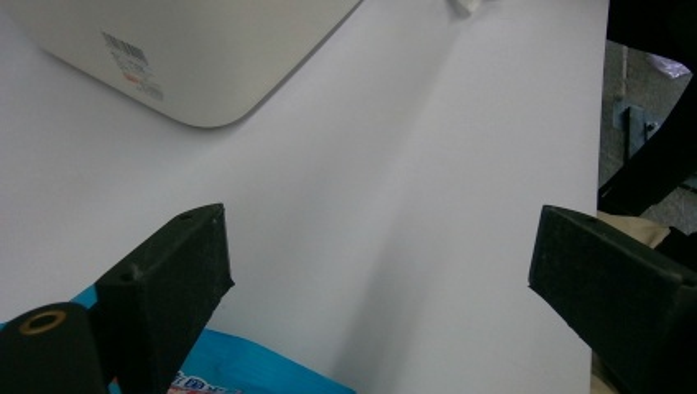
depth to point [439, 224] = 0.210 m.
point [385, 217] camera depth = 0.208 m.
more distant of point [222, 68] / point [668, 137] = Point [668, 137].
measured depth of point [577, 168] = 0.248 m.
